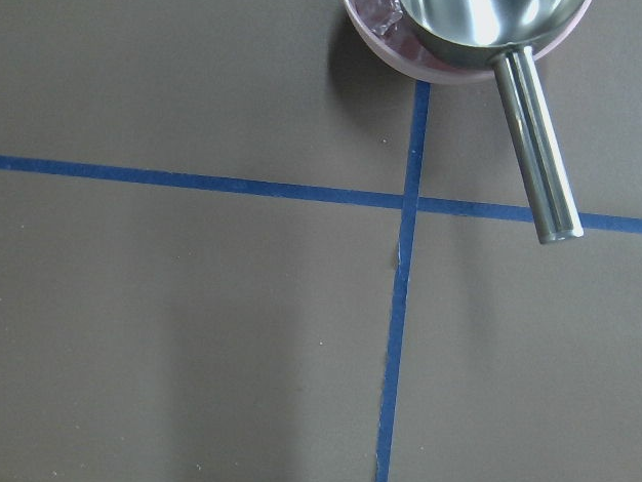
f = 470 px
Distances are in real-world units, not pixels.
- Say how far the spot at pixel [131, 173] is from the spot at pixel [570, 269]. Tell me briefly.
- 0.31 m or so.
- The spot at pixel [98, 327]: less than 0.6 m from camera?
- yes
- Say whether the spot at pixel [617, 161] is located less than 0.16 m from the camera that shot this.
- no
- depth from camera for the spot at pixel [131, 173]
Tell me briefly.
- Somewhere near 0.34 m.
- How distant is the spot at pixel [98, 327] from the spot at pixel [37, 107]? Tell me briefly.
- Best guess: 0.16 m.
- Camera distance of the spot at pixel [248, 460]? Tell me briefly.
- Roughly 0.34 m from the viewpoint.
